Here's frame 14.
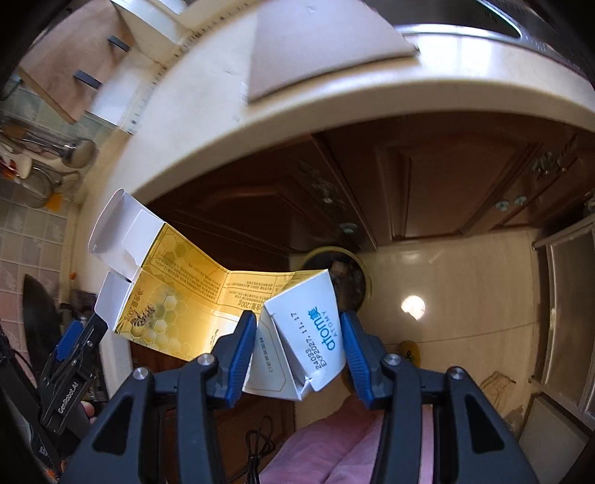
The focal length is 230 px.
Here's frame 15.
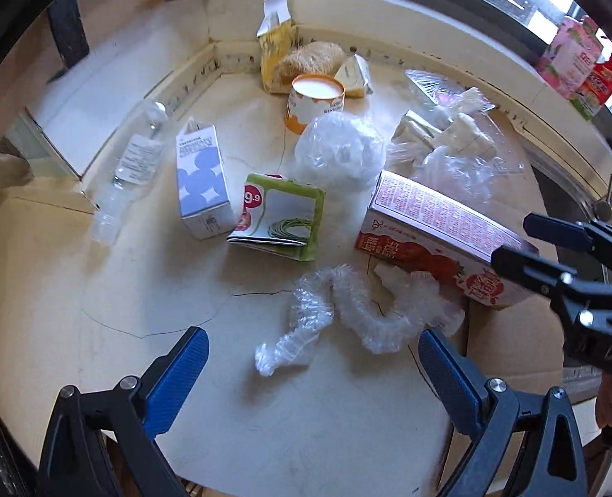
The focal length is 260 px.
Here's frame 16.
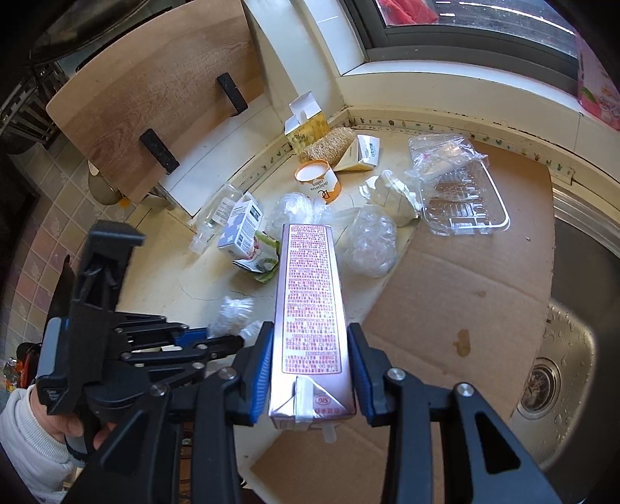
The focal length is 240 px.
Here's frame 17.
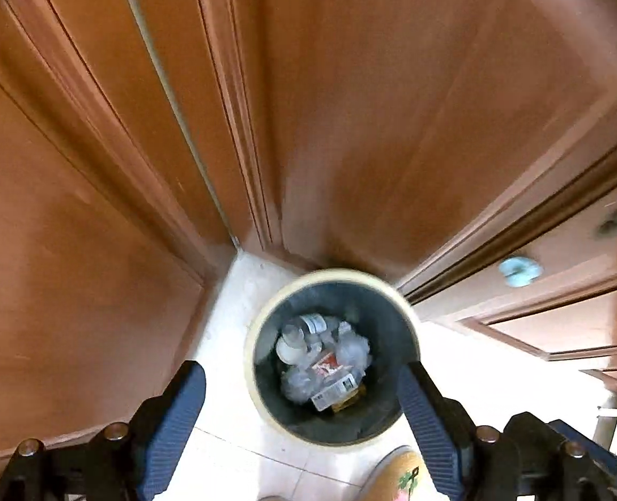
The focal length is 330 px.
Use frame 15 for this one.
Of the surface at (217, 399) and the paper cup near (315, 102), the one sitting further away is the paper cup near (315, 102).
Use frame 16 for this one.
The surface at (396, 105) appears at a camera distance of 33.2 cm.
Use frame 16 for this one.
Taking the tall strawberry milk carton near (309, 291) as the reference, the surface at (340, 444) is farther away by 2.8 cm.
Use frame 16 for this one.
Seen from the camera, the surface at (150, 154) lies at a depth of 25.2 cm.
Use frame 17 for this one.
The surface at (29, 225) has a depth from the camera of 15.7 cm.
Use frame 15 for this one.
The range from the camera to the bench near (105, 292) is 16.1 cm.
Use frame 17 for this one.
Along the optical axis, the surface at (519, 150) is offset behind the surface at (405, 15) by 3.9 cm.
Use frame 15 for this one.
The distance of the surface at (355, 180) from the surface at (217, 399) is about 17.1 cm.
